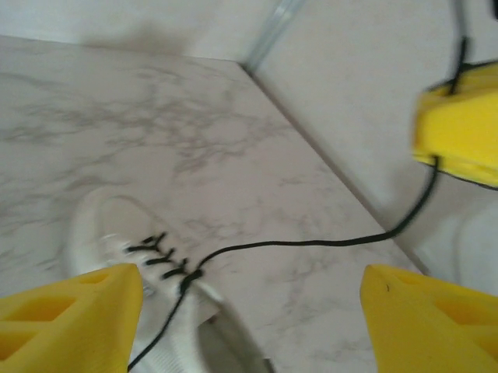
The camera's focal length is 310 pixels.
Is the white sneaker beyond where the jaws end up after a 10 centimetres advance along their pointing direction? no
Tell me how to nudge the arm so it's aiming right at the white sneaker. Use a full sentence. In the wrist camera view, aligning the jaws with the white sneaker takes a move of 3.3 centimetres left and 13.9 centimetres down.
